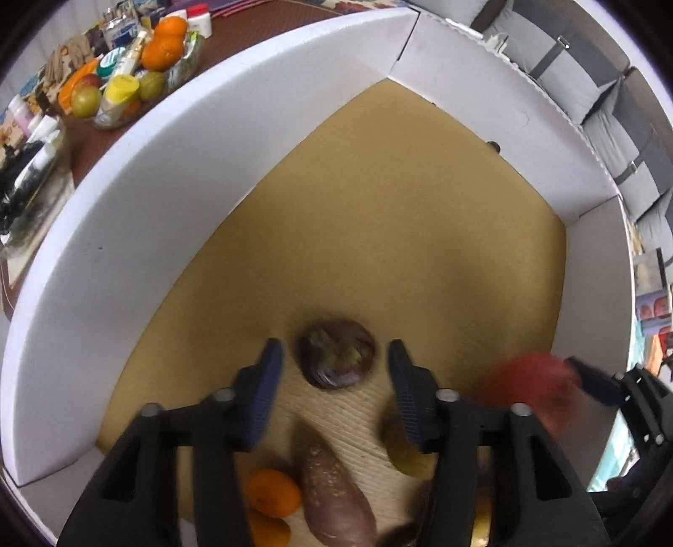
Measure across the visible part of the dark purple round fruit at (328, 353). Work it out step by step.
True span ≈ 4.4 cm
Opposite edges: (298, 353), (376, 353)
Apparent span = 376 - 298 = 78 px
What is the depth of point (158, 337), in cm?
13.0
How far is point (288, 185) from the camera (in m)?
0.169
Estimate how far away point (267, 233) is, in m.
0.158
